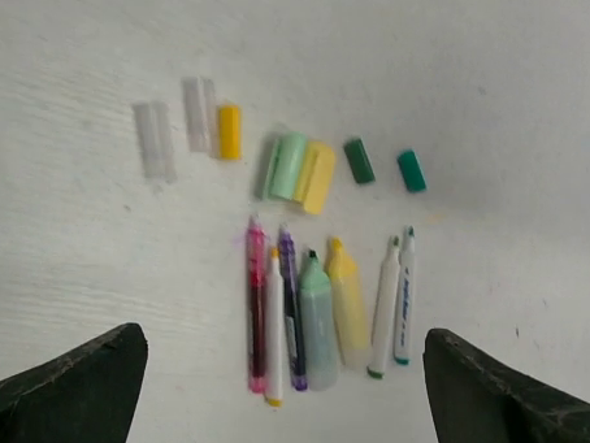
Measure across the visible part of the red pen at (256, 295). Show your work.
Actual size ≈ 11.7 cm
Opposite edges: (256, 218), (258, 392)
Size in pixels = √((258 − 256)² + (392 − 218)²) = 174 px
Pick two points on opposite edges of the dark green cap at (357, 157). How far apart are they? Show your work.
Actual size ≈ 3.1 cm
Opposite edges: (351, 139), (366, 182)
Size in pixels = √((366 − 351)² + (182 − 139)²) = 46 px
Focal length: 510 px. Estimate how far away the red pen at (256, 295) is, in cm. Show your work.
Distance from the camera = focal length × actual size / size in pixels = 510 × 11.7 / 174 = 34.3 cm
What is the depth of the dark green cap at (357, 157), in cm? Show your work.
Distance from the camera = focal length × actual size / size in pixels = 510 × 3.1 / 46 = 34.4 cm
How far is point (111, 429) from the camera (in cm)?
12.5
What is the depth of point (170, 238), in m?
0.30
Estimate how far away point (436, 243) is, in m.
0.41
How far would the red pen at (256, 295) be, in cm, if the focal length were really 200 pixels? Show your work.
Distance from the camera = focal length × actual size / size in pixels = 200 × 11.7 / 174 = 13.4 cm
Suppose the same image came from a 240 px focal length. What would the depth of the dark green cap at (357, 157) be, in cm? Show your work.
Distance from the camera = focal length × actual size / size in pixels = 240 × 3.1 / 46 = 16.2 cm
